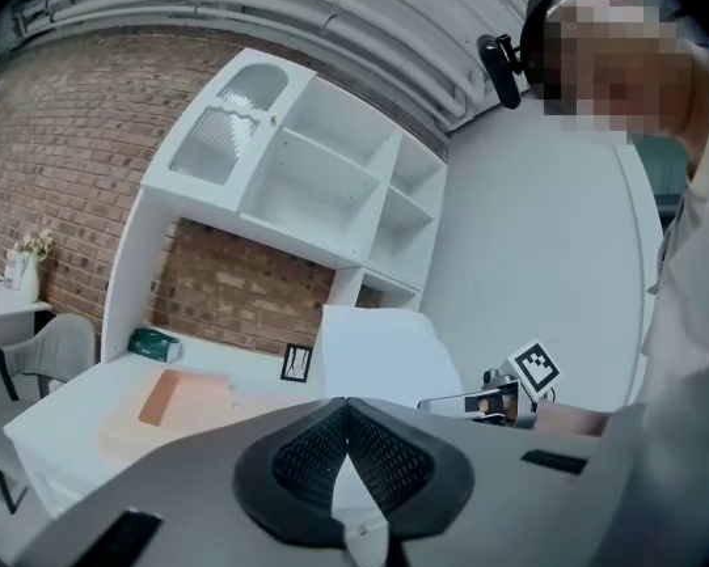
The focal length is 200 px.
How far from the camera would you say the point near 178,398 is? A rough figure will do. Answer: About 14 in
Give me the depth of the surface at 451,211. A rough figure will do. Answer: About 48 in
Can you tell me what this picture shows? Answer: A wide-angle view past a black gripper shows a white desk and shelving unit against a brick wall, with a chair and a vase of flowers on the left and a person with a blurred face on the right.
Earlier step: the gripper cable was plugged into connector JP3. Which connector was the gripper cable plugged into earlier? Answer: It was plugged into connector JP3.
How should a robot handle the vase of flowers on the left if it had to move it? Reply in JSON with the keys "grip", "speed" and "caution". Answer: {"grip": "gently around the body of the vase", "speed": "slow", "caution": "keep it upright and avoid crushing the flowers"}
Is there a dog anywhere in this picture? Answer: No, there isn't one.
